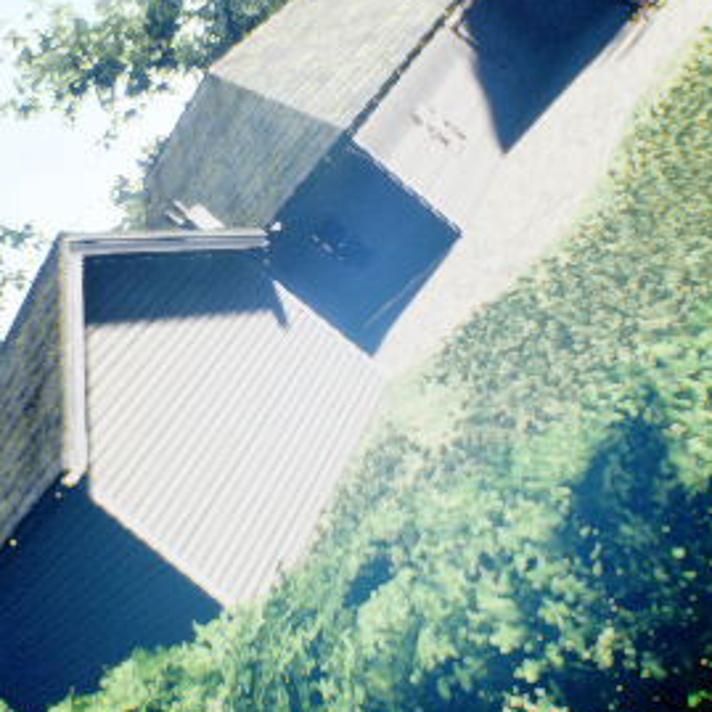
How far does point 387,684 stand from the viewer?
14.2 ft

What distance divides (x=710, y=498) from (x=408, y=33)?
69.6ft

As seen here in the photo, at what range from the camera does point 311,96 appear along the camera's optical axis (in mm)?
20057

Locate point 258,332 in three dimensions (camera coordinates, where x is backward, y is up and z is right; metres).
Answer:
(-14.28, 0.47, -1.71)

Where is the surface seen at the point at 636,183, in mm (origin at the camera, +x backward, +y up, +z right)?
(-11194, 2301, 3593)

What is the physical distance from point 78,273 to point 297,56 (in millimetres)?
13273

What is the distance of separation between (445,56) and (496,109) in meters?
1.95

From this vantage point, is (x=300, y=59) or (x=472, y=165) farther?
(x=300, y=59)

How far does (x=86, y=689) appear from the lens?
1636 centimetres

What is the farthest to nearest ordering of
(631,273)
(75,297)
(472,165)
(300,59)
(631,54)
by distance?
1. (300,59)
2. (472,165)
3. (631,54)
4. (75,297)
5. (631,273)

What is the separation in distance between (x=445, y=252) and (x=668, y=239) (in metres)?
10.0

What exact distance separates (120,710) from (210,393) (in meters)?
6.25

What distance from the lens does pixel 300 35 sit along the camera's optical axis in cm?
2475

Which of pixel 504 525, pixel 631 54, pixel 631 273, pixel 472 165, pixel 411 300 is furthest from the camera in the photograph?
pixel 472 165

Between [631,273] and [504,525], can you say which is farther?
[631,273]

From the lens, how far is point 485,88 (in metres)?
22.2

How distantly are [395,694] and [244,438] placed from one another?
9.06 meters

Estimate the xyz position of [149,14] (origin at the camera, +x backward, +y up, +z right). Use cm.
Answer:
(-4299, 1858, -1125)

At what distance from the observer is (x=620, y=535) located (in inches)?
132

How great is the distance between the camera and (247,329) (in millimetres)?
14184

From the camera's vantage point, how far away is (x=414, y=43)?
21088 mm

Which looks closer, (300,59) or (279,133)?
(279,133)

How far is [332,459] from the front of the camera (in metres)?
13.9
